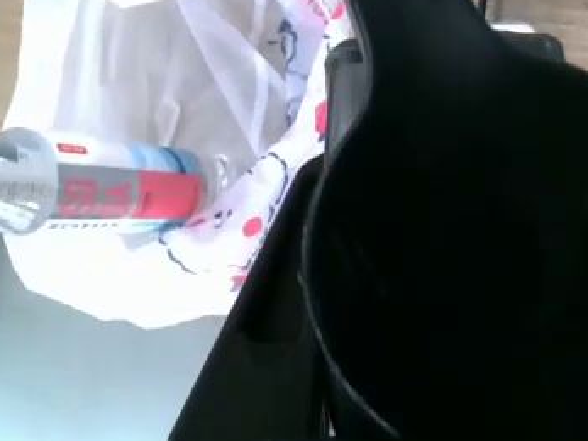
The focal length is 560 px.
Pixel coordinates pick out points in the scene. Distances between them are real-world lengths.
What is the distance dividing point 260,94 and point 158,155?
88 mm

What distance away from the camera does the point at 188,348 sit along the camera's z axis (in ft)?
4.744

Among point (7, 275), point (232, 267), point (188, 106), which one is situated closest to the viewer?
point (232, 267)

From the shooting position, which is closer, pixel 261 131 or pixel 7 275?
pixel 261 131

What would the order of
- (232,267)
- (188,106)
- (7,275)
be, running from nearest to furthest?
(232,267) → (188,106) → (7,275)

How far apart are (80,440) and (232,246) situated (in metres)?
1.537

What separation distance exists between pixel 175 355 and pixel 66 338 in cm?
42.2

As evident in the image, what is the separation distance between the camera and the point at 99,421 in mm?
1618

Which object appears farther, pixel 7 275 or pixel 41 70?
pixel 7 275

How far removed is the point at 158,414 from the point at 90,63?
1.245 meters

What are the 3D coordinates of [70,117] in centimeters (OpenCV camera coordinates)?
(-16.3, -7.7, 43.5)

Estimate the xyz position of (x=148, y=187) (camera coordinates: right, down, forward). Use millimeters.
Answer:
(-86, -20, 348)

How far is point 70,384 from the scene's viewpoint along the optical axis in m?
1.691

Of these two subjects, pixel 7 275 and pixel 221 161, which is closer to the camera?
pixel 221 161

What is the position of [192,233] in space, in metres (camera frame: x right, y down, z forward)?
(-0.062, 0.008, 0.359)

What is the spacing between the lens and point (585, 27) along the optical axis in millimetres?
287

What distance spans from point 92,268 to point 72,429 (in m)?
1.492

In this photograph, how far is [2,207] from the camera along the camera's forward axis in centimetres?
29.3

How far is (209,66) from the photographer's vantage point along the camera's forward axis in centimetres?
42.8

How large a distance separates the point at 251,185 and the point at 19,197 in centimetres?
12.3

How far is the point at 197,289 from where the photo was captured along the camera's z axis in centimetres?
36.6

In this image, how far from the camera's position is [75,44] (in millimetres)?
424

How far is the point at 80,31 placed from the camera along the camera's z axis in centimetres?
42.3
